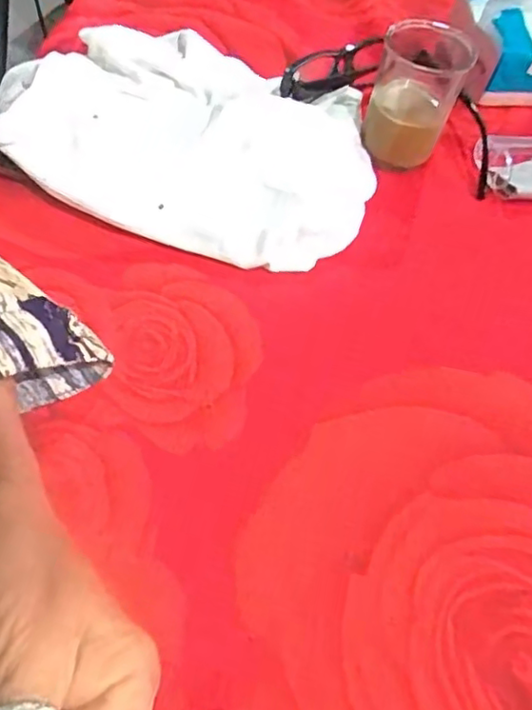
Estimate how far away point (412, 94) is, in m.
0.374
